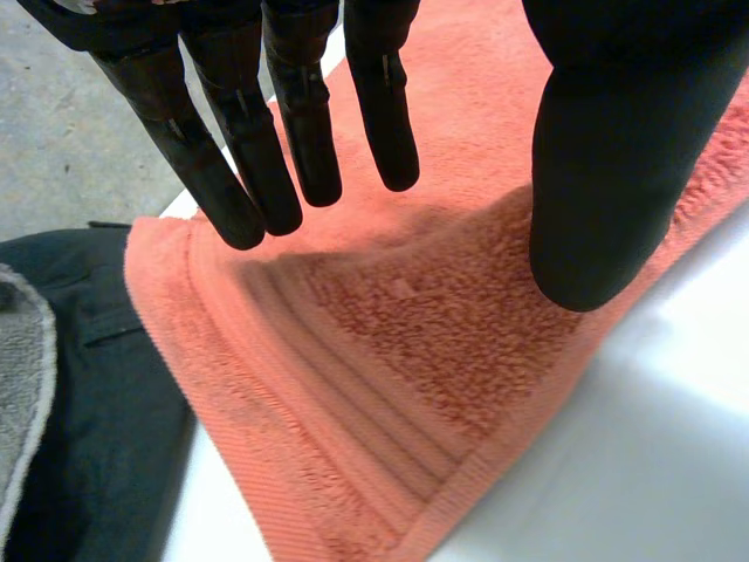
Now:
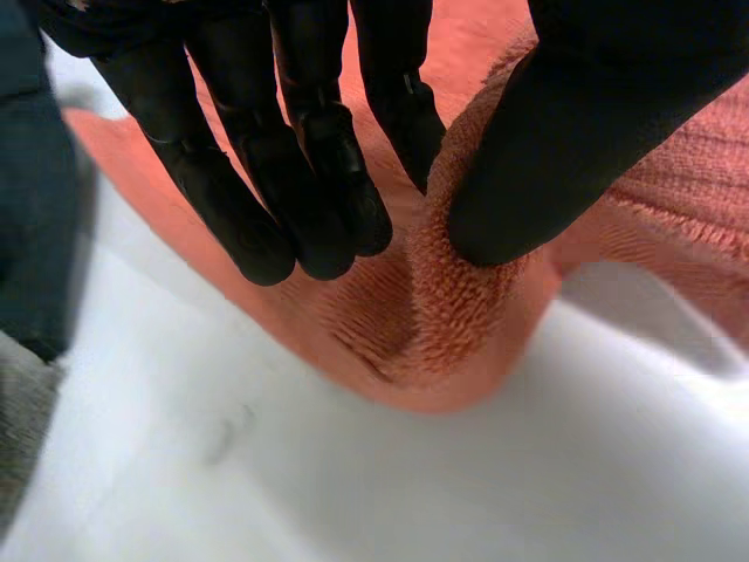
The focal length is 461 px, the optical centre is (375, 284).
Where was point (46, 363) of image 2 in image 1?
out of view
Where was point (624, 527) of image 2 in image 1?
out of view
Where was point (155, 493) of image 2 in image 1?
out of view
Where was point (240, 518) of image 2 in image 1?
out of view
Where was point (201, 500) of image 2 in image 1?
out of view
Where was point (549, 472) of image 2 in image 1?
out of view
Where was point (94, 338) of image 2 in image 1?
out of view
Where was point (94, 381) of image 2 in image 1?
out of view
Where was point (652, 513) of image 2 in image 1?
out of view
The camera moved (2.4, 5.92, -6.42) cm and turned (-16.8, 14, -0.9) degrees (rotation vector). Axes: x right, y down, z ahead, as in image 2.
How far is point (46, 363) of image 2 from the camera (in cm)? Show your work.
In image 1: out of view, so can't triangulate
Depth ≈ 21.1 cm
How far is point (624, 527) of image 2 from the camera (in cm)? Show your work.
In image 1: out of view, so can't triangulate
Depth ≈ 14.0 cm
